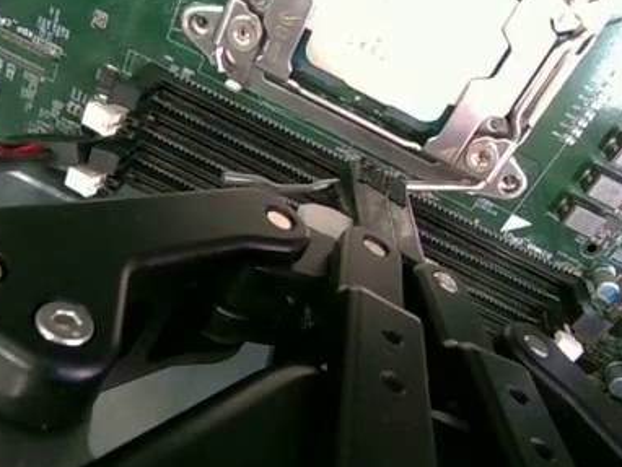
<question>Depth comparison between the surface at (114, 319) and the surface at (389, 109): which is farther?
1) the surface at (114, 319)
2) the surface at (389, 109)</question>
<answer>2</answer>
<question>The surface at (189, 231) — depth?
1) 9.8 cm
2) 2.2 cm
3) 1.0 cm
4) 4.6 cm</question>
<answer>1</answer>
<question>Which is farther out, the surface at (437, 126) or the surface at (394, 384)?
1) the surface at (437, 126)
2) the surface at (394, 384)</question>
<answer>1</answer>
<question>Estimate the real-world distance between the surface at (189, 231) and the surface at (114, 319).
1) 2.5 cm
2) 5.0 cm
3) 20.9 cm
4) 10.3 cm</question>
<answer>1</answer>
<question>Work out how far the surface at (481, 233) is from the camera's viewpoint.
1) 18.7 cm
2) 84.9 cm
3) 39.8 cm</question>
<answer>1</answer>
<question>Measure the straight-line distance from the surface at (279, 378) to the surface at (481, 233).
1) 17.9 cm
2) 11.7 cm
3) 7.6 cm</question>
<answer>2</answer>
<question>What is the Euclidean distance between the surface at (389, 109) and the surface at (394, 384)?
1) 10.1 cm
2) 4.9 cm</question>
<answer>1</answer>
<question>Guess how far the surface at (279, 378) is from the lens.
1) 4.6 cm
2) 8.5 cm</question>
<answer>2</answer>
